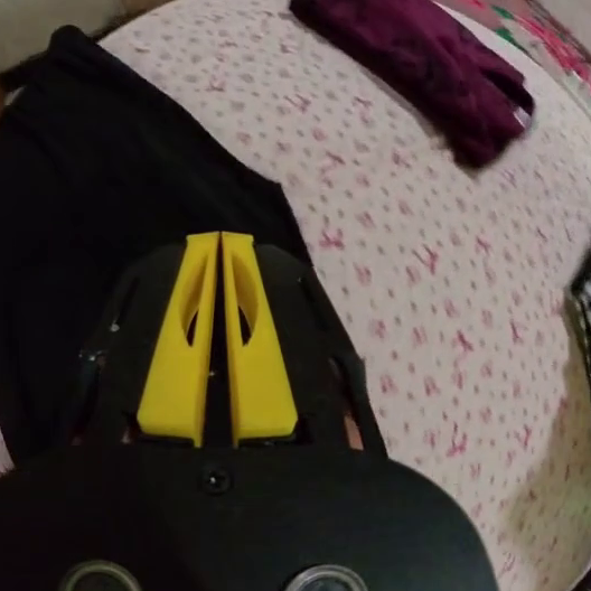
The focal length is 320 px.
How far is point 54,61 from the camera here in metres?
0.303

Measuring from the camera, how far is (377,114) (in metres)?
0.450

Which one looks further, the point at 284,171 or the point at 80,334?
the point at 284,171

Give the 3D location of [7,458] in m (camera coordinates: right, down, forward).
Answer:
(-0.303, 0.208, 0.238)

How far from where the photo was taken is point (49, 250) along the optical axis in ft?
0.940

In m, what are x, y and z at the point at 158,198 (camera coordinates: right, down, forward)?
(-0.156, -0.110, 0.329)

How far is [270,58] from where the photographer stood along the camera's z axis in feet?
1.438

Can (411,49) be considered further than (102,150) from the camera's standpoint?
Yes

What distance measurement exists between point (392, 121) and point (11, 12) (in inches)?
89.55

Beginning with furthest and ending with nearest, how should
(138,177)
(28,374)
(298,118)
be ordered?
(298,118) > (138,177) > (28,374)

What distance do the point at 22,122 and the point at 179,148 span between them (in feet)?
0.839

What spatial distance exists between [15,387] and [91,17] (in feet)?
7.438

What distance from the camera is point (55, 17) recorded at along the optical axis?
104.2cm

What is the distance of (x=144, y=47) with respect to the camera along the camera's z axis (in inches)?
15.62

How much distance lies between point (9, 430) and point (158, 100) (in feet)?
1.514

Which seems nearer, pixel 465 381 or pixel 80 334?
pixel 80 334

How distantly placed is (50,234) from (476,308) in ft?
1.796

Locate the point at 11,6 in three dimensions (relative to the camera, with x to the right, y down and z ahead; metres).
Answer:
(-1.552, -1.676, 0.791)

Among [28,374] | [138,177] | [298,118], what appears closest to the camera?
[28,374]

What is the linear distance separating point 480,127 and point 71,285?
614mm

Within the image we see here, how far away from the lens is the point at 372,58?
1.487 feet

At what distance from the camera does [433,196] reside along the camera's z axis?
0.433 meters

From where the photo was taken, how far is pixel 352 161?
414 millimetres
